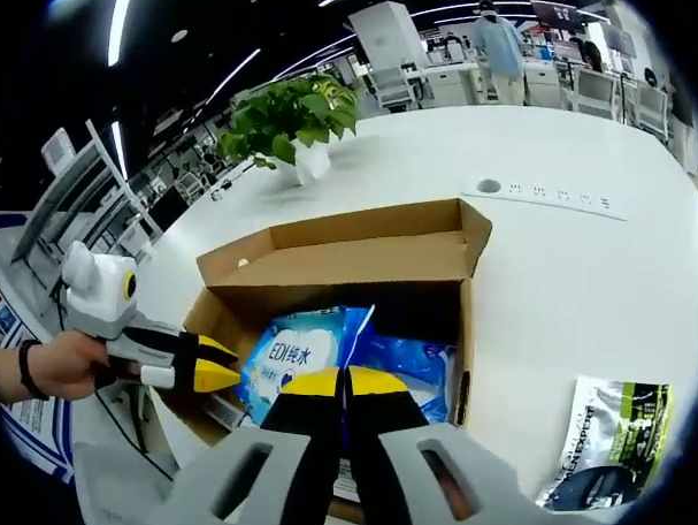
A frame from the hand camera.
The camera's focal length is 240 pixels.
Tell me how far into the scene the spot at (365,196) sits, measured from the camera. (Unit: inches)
Seen from the camera, the spot at (365,196) lies at a depth of 17.6 in.
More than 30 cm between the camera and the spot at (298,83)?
Yep
